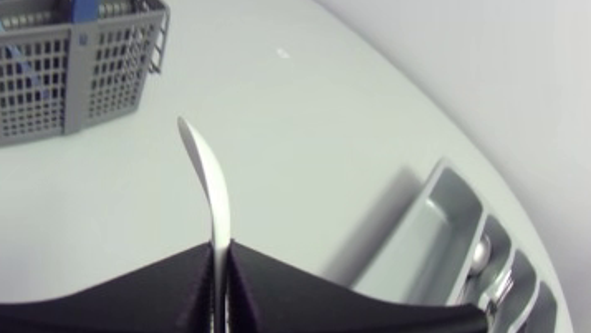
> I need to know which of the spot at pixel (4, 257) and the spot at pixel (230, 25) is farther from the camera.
the spot at pixel (230, 25)
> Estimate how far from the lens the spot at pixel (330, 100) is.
0.518 m
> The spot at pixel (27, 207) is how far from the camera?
0.230 m
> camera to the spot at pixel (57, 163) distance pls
0.266 m
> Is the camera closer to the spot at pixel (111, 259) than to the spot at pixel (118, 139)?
yep
